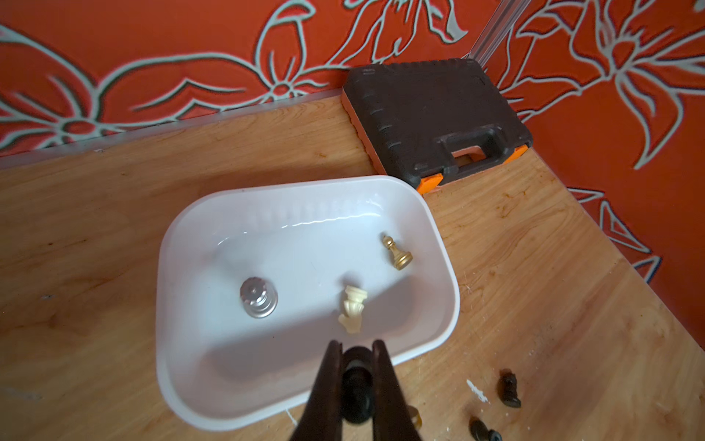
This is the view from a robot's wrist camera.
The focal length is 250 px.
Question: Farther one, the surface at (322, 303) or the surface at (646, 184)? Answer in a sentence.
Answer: The more distant is the surface at (646, 184).

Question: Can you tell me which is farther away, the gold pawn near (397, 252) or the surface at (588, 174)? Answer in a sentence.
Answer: The surface at (588, 174) is further.

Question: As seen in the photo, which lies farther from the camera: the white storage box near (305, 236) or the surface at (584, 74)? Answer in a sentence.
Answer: The surface at (584, 74) is farther.

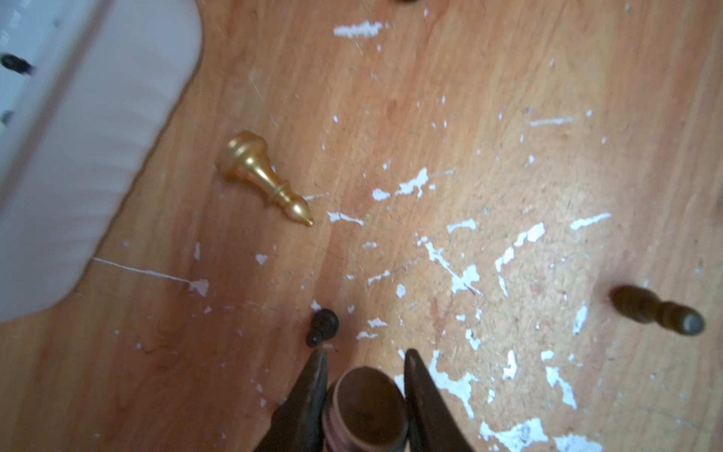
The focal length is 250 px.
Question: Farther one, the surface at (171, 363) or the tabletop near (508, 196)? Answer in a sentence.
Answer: The more distant is the surface at (171, 363).

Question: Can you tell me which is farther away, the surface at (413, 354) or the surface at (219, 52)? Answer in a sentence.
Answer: The surface at (219, 52) is further.

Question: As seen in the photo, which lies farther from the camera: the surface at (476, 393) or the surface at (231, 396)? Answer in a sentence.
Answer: The surface at (231, 396) is farther.

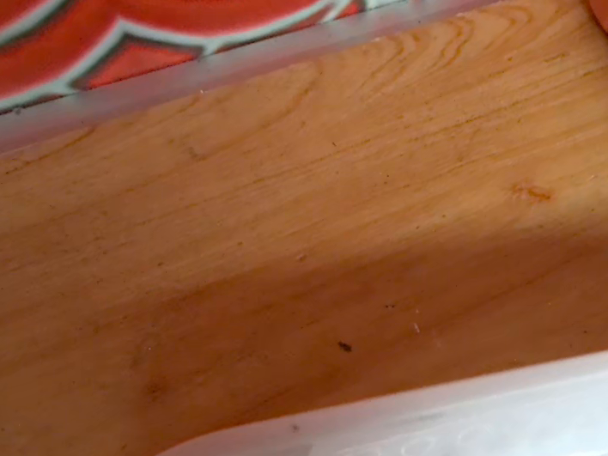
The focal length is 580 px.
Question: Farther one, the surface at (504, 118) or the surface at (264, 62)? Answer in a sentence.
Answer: The more distant is the surface at (264, 62).

